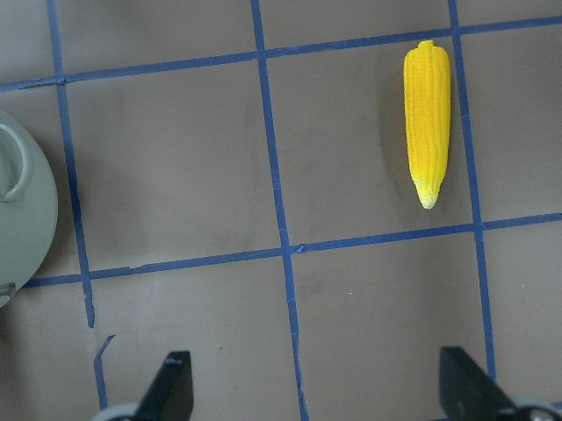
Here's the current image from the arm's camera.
Q: Test: the corn at (426, 63) width greater than 66 millimetres? Return a boolean.
A: false
Q: Depth of the corn at (426, 63) from the viewer?
A: 445 millimetres
Q: Determine the length of the corn at (426, 63).
A: 188 millimetres
